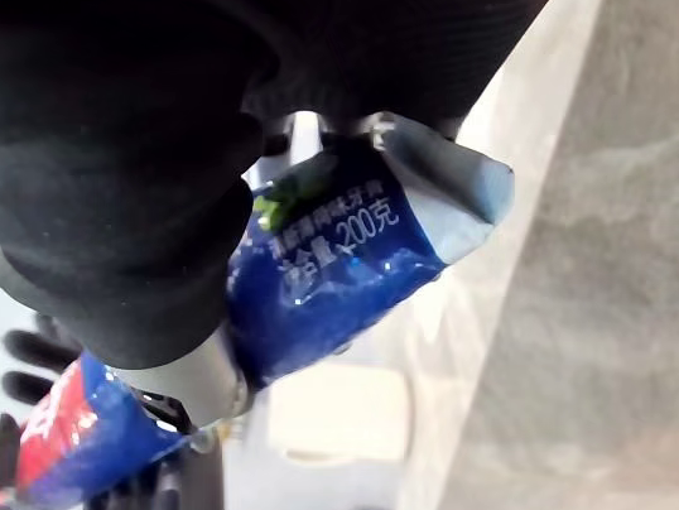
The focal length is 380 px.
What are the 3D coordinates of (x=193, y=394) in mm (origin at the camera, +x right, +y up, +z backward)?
(-31, -29, -78)

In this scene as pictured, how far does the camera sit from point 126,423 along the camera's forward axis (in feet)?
0.313

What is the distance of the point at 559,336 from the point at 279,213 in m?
0.118

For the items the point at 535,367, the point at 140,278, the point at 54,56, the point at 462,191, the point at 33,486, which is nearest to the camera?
the point at 54,56

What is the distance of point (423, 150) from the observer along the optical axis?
0.272ft

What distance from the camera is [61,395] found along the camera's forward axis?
0.104 metres

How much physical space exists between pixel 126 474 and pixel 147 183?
0.104 m

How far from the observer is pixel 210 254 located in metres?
0.059

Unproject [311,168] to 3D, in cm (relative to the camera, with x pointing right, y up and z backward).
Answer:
(-0.7, 2.0, -8.8)

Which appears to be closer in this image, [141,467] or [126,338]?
[126,338]

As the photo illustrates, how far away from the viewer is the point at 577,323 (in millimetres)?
143

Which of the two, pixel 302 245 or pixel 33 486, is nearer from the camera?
pixel 302 245

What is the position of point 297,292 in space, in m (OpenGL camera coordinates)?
(-0.010, -0.008, -0.085)

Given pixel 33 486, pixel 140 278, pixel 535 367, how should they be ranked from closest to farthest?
1. pixel 140 278
2. pixel 33 486
3. pixel 535 367

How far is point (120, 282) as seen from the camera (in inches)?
2.14

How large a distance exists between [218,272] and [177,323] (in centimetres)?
1.2

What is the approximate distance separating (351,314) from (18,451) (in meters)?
0.115

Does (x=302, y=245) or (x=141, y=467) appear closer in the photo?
(x=302, y=245)

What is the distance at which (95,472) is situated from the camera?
0.104 m

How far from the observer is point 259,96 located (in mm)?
64

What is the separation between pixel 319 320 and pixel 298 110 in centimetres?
4.6

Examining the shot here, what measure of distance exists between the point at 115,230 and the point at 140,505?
0.359 ft

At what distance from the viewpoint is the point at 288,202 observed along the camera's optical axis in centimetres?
8.6
